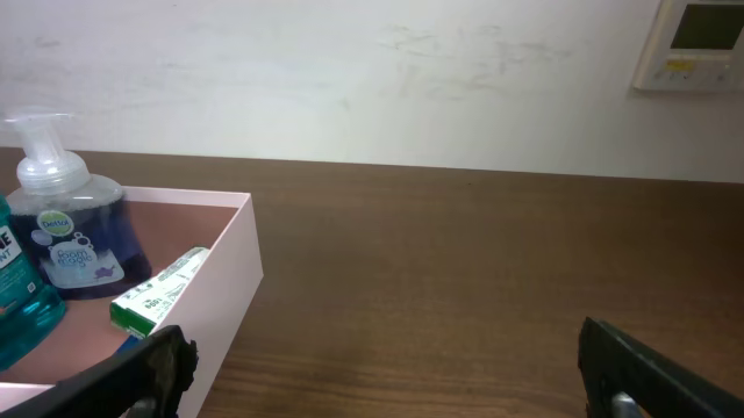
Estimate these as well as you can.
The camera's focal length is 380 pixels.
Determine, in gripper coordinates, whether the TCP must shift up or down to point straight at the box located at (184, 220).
Down

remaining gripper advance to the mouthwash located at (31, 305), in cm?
15.7 centimeters

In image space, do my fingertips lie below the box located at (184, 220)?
Yes

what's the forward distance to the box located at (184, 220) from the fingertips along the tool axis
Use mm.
233 millimeters

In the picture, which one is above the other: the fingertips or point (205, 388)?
The fingertips

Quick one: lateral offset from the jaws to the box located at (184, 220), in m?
Left by 0.169 meters

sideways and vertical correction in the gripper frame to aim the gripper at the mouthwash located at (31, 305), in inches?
Left by 10.3 inches / down by 4.6 inches

